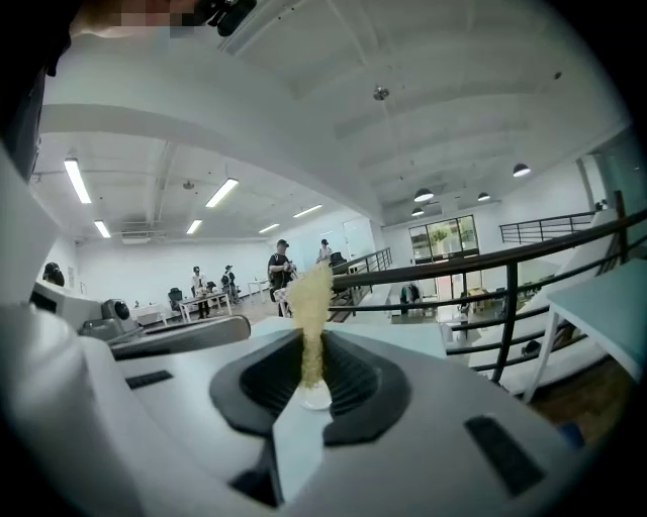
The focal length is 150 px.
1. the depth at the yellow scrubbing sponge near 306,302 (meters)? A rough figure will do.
0.11 m
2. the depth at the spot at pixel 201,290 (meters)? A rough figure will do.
3.81 m
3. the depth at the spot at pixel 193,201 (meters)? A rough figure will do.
3.33 m
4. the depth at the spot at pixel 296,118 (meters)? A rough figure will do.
1.58 m
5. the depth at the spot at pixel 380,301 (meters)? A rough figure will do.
2.95 m
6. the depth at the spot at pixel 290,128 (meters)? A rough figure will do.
1.44 m
